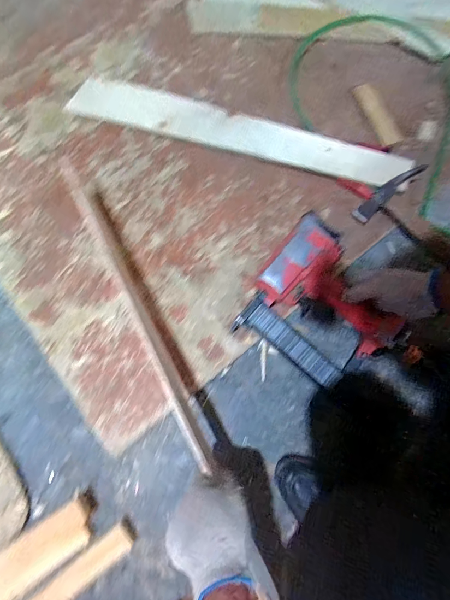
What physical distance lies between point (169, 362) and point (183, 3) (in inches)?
32.04

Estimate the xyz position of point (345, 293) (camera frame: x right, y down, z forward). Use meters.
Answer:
(0.193, -0.011, 0.494)

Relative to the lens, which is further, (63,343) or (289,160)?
(289,160)

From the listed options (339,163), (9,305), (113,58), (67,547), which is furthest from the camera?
(113,58)

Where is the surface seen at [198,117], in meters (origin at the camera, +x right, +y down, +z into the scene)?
(-0.057, -0.393, 0.665)

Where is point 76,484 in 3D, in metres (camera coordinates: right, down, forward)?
(-0.238, 0.297, 0.495)

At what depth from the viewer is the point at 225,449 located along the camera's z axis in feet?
1.664

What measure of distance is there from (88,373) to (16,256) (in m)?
0.271

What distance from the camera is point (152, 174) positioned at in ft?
2.096

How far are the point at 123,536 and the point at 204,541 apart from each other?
22.9cm

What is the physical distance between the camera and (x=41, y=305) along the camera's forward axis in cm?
55.9

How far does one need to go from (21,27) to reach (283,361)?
115.1 centimetres

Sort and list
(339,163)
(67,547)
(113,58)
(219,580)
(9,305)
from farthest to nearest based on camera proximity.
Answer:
(113,58)
(339,163)
(9,305)
(67,547)
(219,580)

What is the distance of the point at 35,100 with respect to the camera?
0.664 meters

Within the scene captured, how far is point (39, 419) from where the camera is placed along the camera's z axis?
1.708 feet

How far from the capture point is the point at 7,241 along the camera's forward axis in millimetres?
590

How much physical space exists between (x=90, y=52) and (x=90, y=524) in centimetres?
95.8

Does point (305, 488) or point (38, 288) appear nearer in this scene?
point (305, 488)

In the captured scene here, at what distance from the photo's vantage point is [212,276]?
567mm

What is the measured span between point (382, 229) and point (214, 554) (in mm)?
563

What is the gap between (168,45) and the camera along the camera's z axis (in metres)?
0.789

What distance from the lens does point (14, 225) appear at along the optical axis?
600mm
